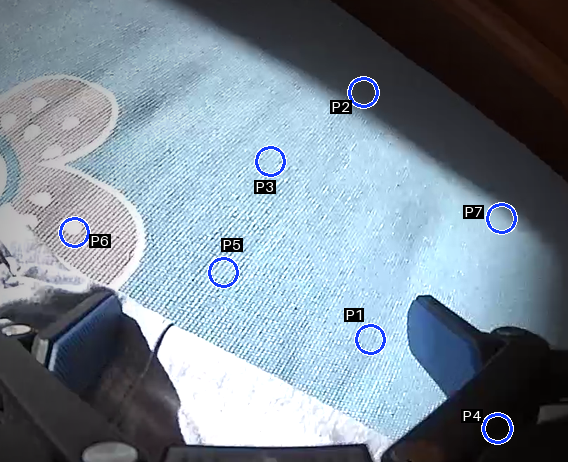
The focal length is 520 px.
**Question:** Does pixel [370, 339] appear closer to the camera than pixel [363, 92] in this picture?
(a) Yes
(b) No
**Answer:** (a) Yes

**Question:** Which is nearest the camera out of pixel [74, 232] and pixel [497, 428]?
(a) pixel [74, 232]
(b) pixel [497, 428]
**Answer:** (b) pixel [497, 428]

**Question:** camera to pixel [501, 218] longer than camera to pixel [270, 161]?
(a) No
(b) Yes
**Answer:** (b) Yes

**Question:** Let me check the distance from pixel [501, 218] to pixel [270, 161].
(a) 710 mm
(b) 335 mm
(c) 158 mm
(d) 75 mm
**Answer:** (c) 158 mm

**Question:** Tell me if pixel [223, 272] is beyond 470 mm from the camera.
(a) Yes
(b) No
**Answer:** (b) No

